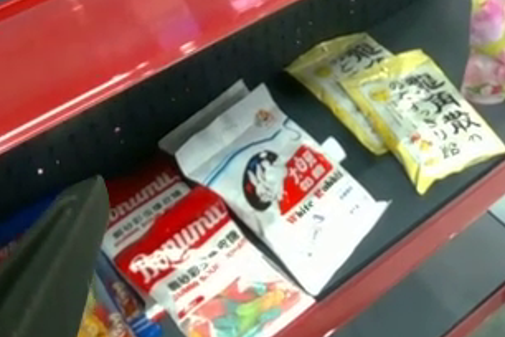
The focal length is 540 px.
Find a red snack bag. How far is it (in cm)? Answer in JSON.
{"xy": [193, 263], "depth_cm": 54.4}
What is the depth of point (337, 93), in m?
0.685
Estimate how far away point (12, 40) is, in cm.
16.9
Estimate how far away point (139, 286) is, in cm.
53.6
